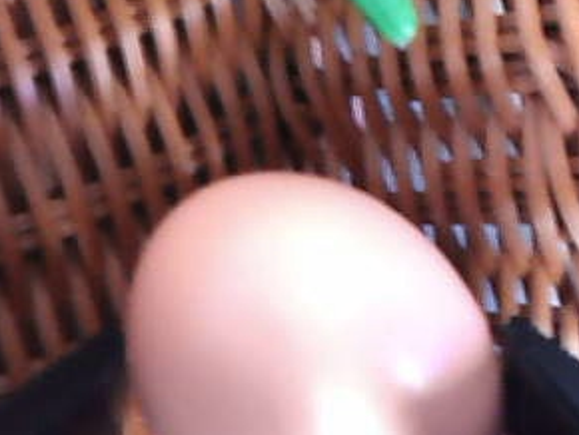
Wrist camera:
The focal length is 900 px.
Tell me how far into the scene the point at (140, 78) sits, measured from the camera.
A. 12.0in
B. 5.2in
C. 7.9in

B.

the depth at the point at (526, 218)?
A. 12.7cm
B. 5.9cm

A.

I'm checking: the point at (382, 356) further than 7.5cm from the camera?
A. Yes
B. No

A.

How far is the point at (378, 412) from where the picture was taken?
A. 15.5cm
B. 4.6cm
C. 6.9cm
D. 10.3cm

D.

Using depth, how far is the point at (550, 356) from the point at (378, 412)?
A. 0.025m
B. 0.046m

A.

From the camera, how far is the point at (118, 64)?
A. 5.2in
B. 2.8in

A.

